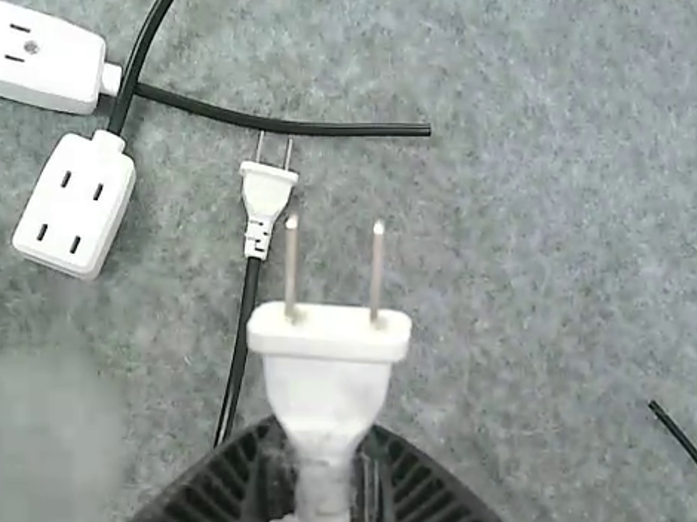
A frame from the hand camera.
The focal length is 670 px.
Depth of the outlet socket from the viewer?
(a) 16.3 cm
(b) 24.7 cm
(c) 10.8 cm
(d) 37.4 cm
(b) 24.7 cm
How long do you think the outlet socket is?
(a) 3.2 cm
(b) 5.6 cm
(b) 5.6 cm
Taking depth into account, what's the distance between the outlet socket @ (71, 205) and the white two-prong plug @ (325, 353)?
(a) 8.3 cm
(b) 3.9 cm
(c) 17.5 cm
(c) 17.5 cm
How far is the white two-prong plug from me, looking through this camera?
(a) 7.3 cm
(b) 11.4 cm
(b) 11.4 cm
